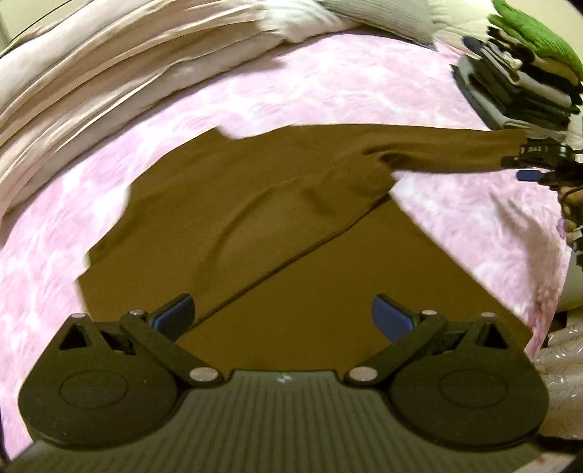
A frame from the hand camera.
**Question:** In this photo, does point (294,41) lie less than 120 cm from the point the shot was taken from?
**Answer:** Yes

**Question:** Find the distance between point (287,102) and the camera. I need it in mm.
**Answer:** About 484 mm

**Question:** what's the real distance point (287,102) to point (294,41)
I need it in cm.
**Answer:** About 25.6 cm

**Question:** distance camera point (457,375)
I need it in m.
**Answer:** About 0.052 m

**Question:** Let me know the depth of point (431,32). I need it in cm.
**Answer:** About 61.4 cm

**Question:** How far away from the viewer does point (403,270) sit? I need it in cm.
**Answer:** About 32.0 cm

